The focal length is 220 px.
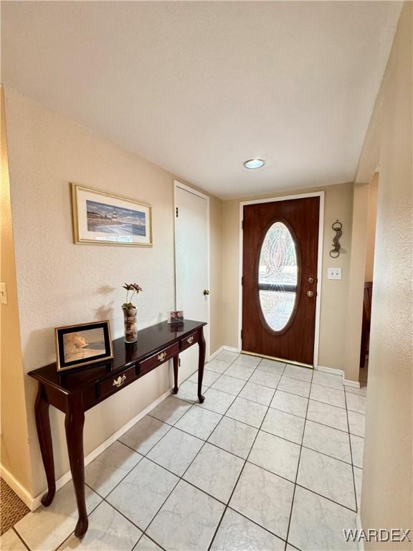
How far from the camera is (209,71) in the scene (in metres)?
1.02

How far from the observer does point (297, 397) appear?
87.9 inches

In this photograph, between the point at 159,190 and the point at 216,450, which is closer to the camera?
the point at 216,450

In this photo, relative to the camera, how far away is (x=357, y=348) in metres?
2.40

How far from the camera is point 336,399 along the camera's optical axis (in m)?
2.22

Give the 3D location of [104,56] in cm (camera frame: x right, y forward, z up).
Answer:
(-43, 94, 93)

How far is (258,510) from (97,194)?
216 centimetres

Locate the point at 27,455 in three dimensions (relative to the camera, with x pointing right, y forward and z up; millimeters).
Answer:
(-1009, 1252, -1017)

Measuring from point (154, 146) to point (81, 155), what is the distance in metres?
0.53

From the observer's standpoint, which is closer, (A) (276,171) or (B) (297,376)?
(A) (276,171)

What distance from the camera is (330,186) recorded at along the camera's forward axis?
2549 millimetres

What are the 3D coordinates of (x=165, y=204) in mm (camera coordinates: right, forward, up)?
(-398, 2141, 681)

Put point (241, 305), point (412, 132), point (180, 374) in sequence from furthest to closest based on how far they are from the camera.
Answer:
point (241, 305) → point (180, 374) → point (412, 132)

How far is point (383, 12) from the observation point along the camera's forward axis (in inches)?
30.4

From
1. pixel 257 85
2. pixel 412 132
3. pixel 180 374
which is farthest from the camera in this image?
pixel 180 374

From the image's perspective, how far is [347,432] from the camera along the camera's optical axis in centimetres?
179

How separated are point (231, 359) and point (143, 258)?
6.44 ft

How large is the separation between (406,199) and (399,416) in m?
0.65

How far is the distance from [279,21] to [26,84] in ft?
3.87

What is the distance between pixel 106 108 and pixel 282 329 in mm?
2833

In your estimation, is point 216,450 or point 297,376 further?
point 297,376

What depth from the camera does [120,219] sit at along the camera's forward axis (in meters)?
1.70

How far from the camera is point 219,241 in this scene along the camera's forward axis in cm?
314
